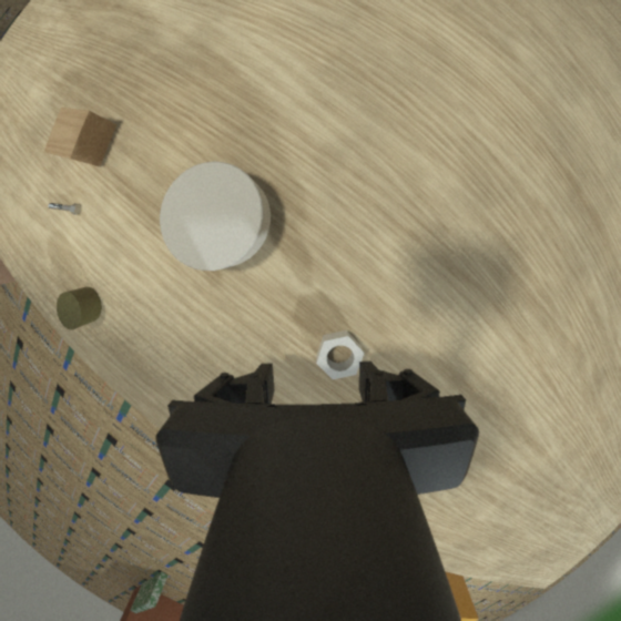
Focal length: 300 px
Can you estimate how far the nut near <344, 366> is from the block near <80, 136>?
A) 857 mm B) 234 mm C) 447 mm D) 122 mm
B
Can you estimate how far the cylinder near <214, 216> is from the bolt near <65, 207>?
A) 140 mm B) 200 mm
A
Can you estimate how far the spot at <18, 141> is from the spot at <576, 173>?
A) 192 mm B) 497 mm C) 120 mm D) 309 mm
B
